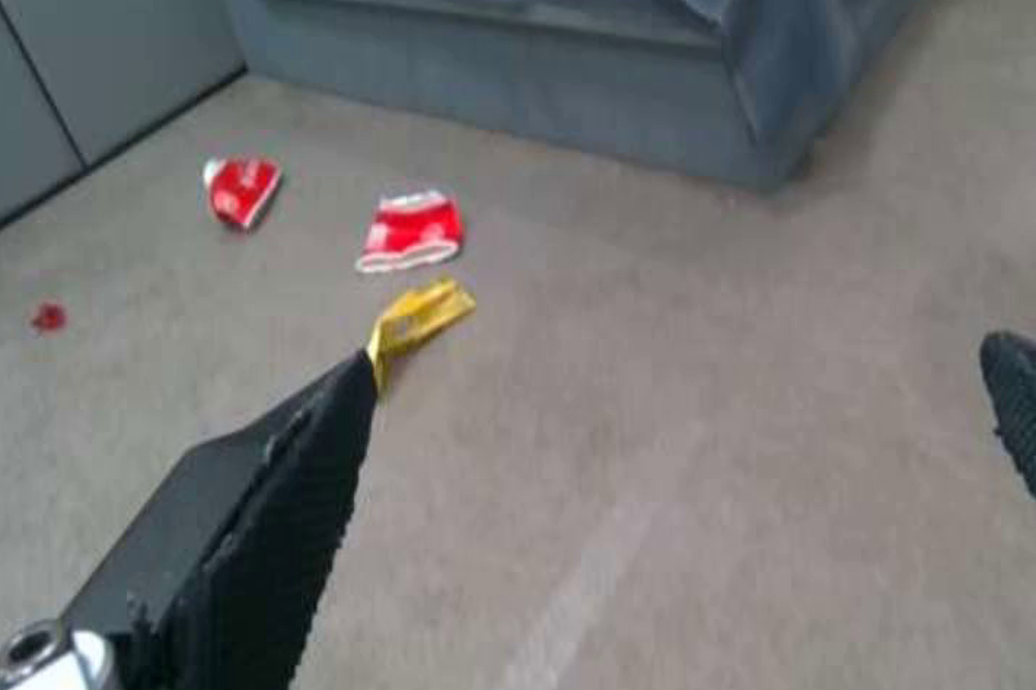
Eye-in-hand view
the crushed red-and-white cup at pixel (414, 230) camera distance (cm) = 107
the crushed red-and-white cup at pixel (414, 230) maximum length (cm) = 15
